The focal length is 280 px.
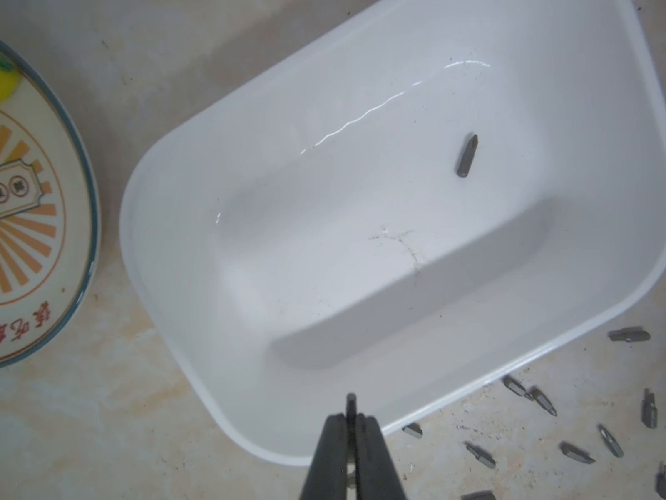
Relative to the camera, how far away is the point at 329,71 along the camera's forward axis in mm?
133

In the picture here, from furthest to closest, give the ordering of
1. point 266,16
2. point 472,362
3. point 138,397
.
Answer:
point 138,397 > point 266,16 > point 472,362

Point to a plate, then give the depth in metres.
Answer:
[94, 224], 0.170 metres

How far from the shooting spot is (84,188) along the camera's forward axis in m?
0.178

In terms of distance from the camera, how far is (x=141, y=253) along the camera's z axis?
0.133 meters

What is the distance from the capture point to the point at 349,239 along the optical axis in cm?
18.6

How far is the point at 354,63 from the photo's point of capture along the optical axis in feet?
0.459

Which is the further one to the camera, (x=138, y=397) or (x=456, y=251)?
(x=138, y=397)

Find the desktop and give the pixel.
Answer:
[64, 433]

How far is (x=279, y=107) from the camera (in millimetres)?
138

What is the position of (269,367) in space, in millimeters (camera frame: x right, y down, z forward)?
(-45, 78, 197)

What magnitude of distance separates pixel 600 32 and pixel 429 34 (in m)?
0.071

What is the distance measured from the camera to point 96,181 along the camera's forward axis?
0.187 m

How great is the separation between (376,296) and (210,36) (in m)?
0.184

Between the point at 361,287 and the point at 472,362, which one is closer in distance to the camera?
the point at 472,362

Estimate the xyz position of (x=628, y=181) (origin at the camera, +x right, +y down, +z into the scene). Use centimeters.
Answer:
(13.7, -3.0, 12.7)

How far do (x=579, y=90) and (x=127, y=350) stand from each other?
30.7 centimetres

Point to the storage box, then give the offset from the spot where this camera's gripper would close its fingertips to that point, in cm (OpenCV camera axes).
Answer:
[137, 242], offset (-9.3, -5.6, 3.8)

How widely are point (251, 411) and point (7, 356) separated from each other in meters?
0.165

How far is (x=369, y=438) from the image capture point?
7.7cm
